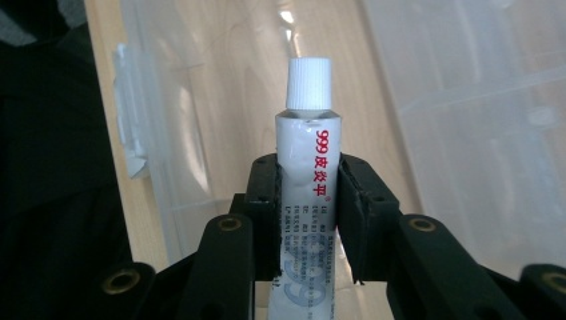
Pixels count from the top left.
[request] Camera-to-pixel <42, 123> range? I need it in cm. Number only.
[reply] 24.6
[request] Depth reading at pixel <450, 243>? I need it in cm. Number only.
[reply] 6.4
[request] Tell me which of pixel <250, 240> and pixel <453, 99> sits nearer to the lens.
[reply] pixel <250, 240>
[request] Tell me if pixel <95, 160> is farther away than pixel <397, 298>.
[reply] yep
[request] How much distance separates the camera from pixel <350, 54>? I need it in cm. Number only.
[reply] 25.7
